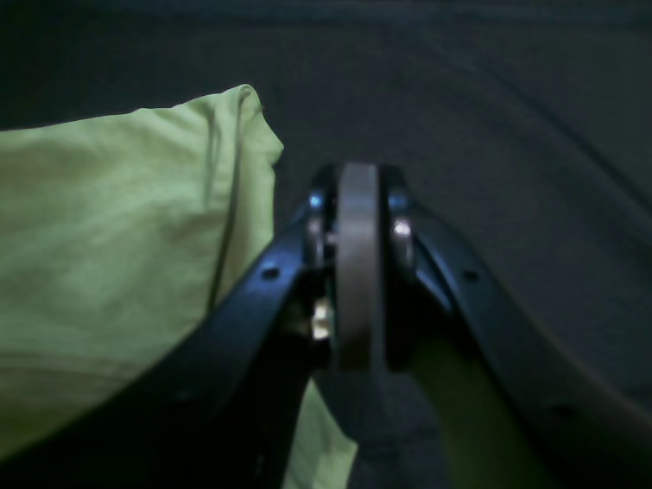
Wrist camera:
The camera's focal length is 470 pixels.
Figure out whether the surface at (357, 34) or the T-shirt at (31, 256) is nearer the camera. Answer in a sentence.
Between the T-shirt at (31, 256) and the surface at (357, 34), the lens is nearest to the T-shirt at (31, 256).

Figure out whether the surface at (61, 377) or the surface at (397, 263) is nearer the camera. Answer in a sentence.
Between the surface at (397, 263) and the surface at (61, 377), the lens is nearest to the surface at (397, 263).

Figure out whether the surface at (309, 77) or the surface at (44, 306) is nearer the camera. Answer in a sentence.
Between the surface at (44, 306) and the surface at (309, 77), the lens is nearest to the surface at (44, 306).

